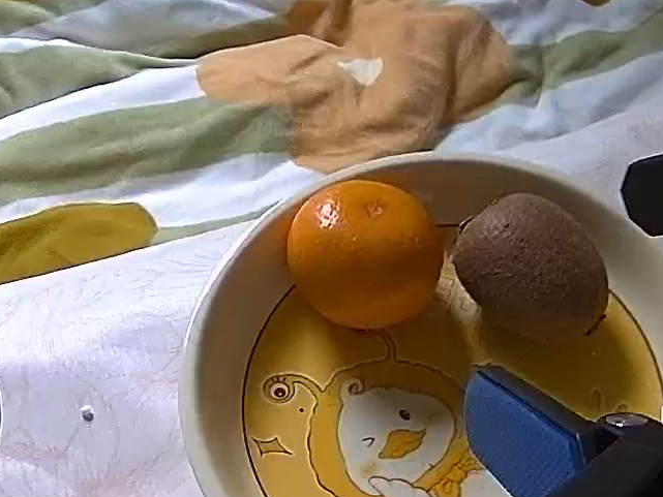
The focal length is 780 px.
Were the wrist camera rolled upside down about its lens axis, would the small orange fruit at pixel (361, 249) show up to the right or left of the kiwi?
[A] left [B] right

[B]

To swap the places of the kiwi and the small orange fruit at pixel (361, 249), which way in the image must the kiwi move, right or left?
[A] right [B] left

[B]

